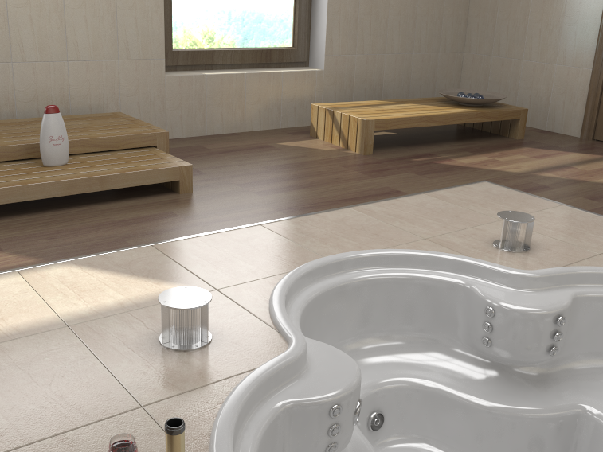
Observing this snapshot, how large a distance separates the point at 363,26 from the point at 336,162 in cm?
159

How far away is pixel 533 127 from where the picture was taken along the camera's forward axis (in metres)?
5.56

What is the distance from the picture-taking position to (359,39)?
207 inches

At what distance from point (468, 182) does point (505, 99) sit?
7.11ft

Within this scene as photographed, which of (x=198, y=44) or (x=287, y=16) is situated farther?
(x=287, y=16)

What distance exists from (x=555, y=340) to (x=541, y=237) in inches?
26.1

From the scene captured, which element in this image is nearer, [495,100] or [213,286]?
[213,286]

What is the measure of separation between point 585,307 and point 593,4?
10.5 ft

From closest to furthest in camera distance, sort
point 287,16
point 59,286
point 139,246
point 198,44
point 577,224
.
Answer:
point 59,286
point 139,246
point 577,224
point 198,44
point 287,16

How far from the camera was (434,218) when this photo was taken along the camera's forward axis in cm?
321

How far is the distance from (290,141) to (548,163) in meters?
1.64

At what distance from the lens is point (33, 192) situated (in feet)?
9.75

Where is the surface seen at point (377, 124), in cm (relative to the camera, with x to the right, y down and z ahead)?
(47, -63, 435)

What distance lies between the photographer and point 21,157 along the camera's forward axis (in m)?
3.30

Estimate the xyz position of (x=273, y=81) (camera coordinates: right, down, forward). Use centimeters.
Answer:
(-19, -100, 492)

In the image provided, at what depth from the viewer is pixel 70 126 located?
3723 millimetres

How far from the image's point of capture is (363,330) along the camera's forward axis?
8.96 feet

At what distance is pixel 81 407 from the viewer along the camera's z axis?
1.69m

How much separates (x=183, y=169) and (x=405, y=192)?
113 cm

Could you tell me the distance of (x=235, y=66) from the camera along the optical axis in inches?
193

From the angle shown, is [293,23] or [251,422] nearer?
[251,422]

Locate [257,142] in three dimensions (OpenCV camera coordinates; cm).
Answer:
(-28, -54, 457)

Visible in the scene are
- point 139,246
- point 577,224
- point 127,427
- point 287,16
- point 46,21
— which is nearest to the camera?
point 127,427
